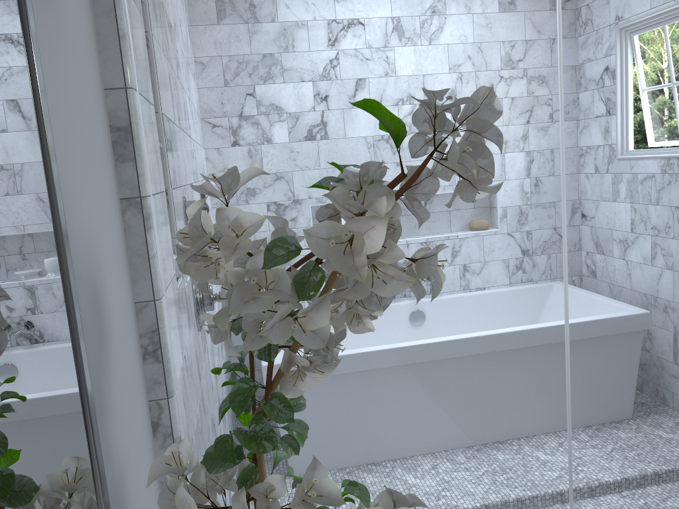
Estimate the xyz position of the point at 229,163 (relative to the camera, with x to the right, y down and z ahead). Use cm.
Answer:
(-105, -87, 564)

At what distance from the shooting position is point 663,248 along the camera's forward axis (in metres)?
4.14

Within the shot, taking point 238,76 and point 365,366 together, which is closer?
point 365,366

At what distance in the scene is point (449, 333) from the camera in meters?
4.74

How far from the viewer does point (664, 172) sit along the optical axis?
4.32 m

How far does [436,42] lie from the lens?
5.54 m

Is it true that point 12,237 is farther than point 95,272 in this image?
No

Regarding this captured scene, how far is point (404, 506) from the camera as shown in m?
0.65

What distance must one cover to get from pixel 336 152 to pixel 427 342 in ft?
7.18

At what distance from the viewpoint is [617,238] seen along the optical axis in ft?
14.8

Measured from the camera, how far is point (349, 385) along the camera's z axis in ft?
13.8

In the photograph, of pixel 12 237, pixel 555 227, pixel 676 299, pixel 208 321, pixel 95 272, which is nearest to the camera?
pixel 12 237

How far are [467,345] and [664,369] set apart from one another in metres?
1.27

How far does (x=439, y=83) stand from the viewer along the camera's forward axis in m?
5.46

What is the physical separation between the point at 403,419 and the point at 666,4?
3.83 m

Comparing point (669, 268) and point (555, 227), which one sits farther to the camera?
point (555, 227)

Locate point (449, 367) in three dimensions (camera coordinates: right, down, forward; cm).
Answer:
(75, 77, 402)

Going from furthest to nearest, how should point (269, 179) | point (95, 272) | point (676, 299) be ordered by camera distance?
1. point (269, 179)
2. point (676, 299)
3. point (95, 272)

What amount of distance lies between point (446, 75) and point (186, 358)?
11.5 feet

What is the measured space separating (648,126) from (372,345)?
2834 millimetres

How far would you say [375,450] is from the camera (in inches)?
156

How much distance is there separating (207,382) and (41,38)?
3.52 meters

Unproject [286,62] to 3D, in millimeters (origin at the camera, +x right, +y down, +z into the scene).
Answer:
(-520, -1871, 5731)
